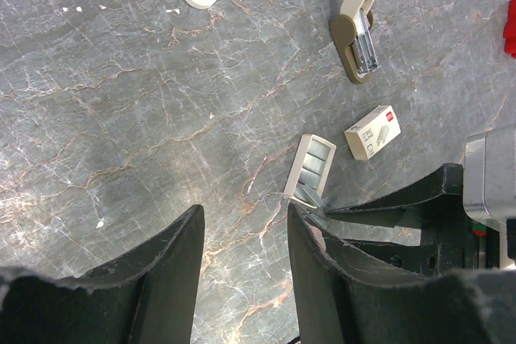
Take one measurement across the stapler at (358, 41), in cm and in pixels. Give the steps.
Actual span ≈ 3.2 cm
Opposite edges: (335, 43), (371, 40)
Span in the image = √((371 − 335)² + (43 − 40)²) = 36 px
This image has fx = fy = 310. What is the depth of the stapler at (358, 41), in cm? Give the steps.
Depth = focal length × actual span / span in the image = 310 × 3.2 / 36 = 27.6 cm
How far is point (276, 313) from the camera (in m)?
0.271
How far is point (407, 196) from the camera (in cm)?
22.0
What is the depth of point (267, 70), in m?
0.248
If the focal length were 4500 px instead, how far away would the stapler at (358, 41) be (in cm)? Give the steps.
Depth = focal length × actual span / span in the image = 4500 × 3.2 / 36 = 400.0 cm
